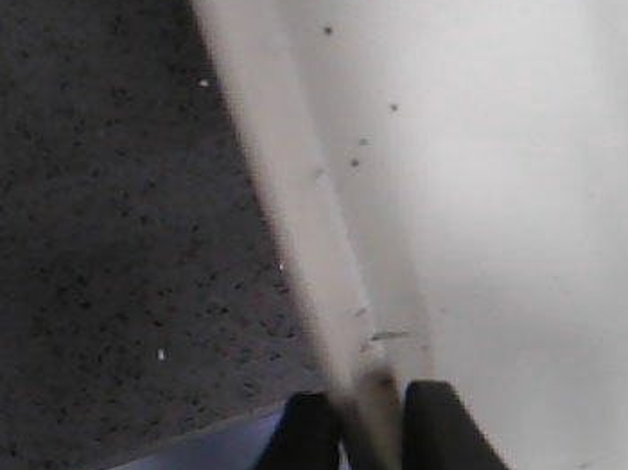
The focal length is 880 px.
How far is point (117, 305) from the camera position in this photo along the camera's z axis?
0.801ft

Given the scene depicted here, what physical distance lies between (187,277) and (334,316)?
11.7cm

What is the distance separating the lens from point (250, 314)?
244mm

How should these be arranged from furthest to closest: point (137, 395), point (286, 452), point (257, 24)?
point (137, 395), point (257, 24), point (286, 452)

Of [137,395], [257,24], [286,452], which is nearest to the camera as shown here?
[286,452]

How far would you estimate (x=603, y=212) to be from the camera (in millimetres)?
130

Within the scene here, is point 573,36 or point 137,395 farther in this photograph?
point 137,395

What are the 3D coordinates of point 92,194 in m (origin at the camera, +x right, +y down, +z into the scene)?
(-0.060, -0.011, 0.245)

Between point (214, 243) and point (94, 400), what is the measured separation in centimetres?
5.3

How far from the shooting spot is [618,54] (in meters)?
0.127

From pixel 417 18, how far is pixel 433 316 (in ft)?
0.143

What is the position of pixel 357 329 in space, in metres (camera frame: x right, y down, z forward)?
(0.007, 0.014, 0.132)

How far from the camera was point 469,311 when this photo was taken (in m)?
0.131

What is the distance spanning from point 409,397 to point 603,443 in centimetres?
4.2

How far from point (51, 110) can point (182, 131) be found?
3.5cm

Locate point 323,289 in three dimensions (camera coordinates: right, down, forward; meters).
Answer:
(0.002, 0.008, 0.134)

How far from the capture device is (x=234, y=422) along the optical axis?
246 mm

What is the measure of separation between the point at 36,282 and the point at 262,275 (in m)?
0.060

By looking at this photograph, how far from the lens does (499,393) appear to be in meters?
0.133

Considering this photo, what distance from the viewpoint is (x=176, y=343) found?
9.61 inches

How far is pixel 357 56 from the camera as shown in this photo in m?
0.126

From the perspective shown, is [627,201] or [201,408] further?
[201,408]

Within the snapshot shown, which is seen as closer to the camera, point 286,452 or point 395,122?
point 286,452
